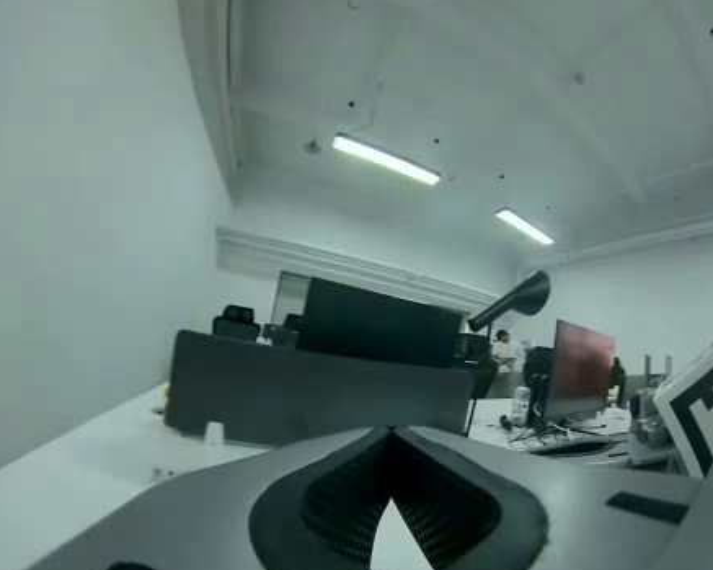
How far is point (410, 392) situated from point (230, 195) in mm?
3640

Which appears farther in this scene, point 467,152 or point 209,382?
point 467,152

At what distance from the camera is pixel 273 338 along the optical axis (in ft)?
8.100

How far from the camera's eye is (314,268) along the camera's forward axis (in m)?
3.616

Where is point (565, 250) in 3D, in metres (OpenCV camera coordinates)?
(3.633, -0.681, 3.426)

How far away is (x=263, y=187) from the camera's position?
346.4 cm

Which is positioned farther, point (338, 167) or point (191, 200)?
point (338, 167)

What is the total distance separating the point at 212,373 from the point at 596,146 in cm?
374.0

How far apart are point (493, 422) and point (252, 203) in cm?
371.7

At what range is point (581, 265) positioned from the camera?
317.7 cm

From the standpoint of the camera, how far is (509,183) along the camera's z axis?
2950mm

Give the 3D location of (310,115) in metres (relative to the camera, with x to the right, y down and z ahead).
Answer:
(-0.546, -1.899, 2.502)

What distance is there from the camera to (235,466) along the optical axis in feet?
0.216

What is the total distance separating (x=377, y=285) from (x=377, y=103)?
239.3 centimetres

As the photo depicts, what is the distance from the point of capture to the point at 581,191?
8.413 ft

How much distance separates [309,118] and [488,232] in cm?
347.3

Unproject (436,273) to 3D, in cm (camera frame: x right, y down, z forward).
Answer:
(130.4, -20.0, 388.6)

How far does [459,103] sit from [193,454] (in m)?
3.179

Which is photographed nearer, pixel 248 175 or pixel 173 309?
pixel 173 309

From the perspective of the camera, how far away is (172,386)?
48.7cm

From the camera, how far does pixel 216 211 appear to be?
2.793 m

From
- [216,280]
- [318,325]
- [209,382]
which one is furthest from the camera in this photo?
[216,280]

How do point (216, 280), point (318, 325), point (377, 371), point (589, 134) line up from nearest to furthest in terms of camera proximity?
point (377, 371) < point (318, 325) < point (589, 134) < point (216, 280)
